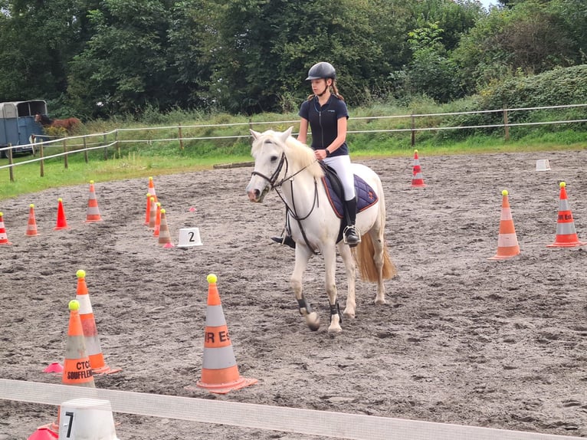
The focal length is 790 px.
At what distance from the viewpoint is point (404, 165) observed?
2136cm

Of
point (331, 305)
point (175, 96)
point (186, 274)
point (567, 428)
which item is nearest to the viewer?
point (567, 428)

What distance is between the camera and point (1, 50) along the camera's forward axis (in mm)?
50219

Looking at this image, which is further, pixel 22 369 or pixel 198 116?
pixel 198 116

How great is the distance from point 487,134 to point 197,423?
21.9 meters

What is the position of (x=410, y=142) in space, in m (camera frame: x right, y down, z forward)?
(3.88, -2.59, 26.19)

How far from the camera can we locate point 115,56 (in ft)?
145

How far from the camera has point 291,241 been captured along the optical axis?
7781mm

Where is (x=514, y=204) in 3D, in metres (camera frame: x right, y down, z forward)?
(3.93, -0.28, 14.00)

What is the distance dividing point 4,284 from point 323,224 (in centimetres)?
495

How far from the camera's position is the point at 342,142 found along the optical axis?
7.86 meters

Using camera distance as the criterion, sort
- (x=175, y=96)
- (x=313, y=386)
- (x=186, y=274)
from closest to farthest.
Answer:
(x=313, y=386) < (x=186, y=274) < (x=175, y=96)

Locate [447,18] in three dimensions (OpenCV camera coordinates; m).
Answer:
(7.77, -10.12, 39.62)

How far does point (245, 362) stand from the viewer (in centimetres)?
656

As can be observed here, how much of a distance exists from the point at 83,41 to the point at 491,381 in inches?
1865

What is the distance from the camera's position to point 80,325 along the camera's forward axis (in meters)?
5.38

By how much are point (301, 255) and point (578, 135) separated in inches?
713

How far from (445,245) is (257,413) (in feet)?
25.3

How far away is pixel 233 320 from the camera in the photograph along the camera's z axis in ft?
26.3

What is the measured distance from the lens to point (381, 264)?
861 cm

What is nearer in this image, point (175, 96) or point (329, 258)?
point (329, 258)

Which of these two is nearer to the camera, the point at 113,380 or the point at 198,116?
the point at 113,380

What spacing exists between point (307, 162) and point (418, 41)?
3429 cm
